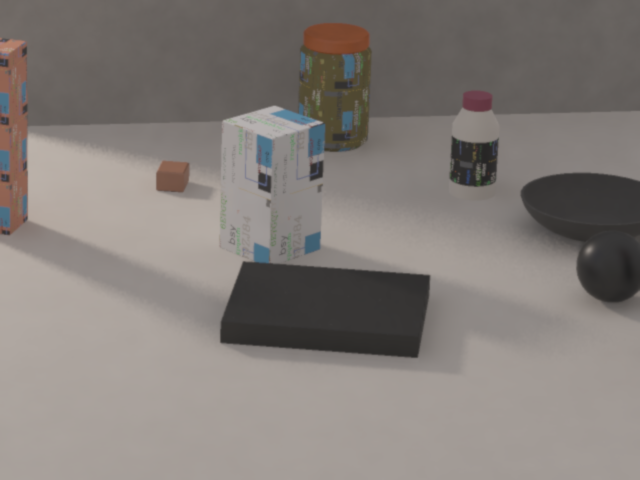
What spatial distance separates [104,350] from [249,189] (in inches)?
10.39

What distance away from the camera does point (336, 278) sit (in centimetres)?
238.9

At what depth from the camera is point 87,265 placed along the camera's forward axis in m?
2.455

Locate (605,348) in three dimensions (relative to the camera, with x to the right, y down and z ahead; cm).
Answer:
(25.4, 9.6, 231.6)

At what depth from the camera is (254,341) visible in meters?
2.292

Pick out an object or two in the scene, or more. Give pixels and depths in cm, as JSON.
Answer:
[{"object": "jar", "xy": [336, 83], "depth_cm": 274.3}, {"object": "box", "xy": [271, 185], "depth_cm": 243.6}]

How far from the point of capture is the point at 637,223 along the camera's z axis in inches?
98.99

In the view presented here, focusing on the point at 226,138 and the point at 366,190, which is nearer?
the point at 226,138

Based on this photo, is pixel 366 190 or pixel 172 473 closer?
pixel 172 473

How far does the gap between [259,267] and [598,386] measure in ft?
1.161

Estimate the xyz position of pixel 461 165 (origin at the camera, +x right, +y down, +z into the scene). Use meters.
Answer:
(0.144, -0.076, 2.645)

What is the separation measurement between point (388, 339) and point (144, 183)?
48.0 cm

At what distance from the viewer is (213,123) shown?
2851 millimetres

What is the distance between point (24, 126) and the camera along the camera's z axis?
251.6 cm

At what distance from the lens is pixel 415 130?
112.31 inches

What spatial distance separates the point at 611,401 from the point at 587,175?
474mm

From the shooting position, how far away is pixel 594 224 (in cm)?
250.6

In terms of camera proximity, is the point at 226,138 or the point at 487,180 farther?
the point at 487,180
